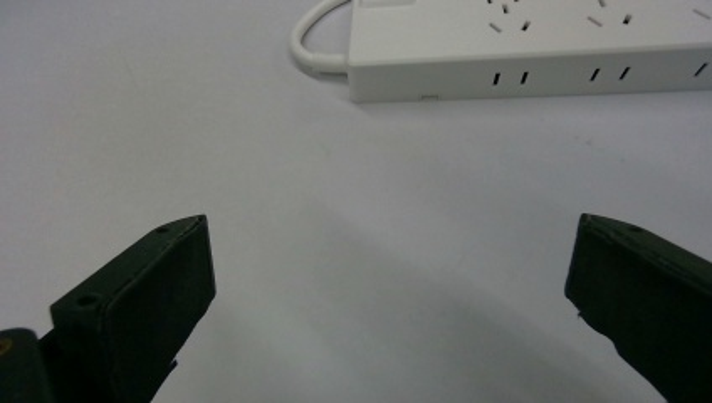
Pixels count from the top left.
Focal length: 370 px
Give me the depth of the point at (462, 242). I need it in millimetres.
146
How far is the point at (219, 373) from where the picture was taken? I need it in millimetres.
130
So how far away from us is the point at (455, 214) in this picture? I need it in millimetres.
153
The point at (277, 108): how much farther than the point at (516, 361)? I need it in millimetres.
74
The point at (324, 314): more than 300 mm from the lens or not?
no
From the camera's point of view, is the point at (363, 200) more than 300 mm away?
no
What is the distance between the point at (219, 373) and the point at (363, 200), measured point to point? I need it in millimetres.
87
